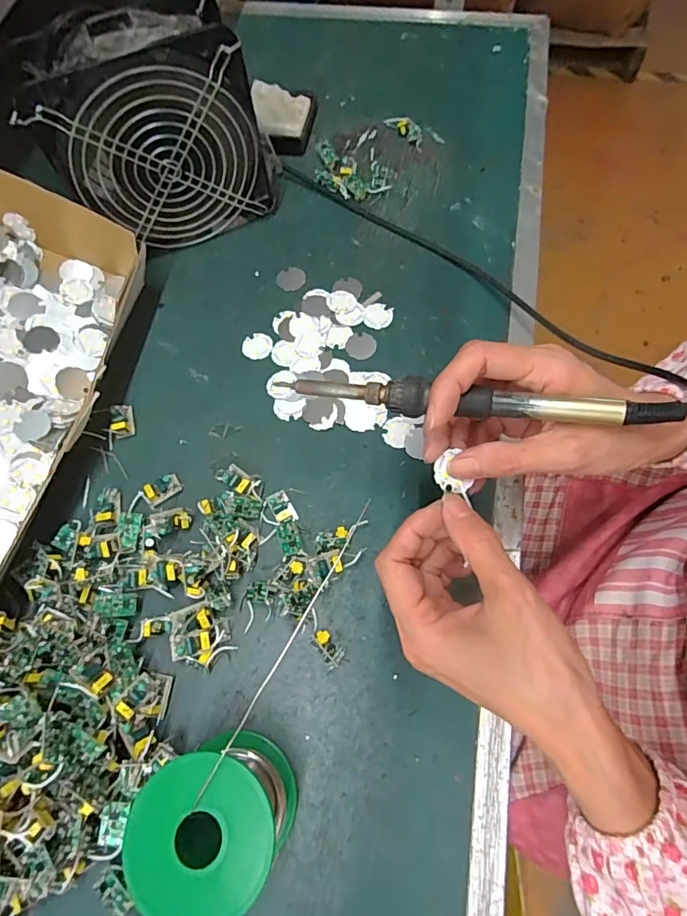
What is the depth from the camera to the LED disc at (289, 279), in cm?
42.5
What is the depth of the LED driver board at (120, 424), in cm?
37.5
